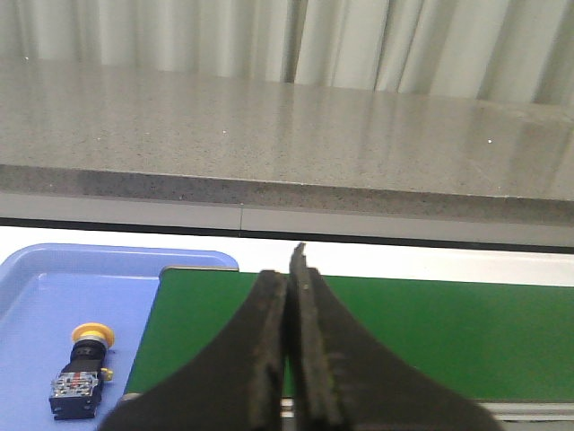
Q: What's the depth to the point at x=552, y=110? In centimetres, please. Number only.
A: 109.3
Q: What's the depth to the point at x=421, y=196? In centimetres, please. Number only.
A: 62.0
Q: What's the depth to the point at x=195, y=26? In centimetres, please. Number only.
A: 114.8
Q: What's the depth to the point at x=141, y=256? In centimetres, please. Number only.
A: 53.5
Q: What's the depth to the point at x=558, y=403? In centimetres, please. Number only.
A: 34.6
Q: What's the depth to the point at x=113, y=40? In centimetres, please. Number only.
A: 114.2
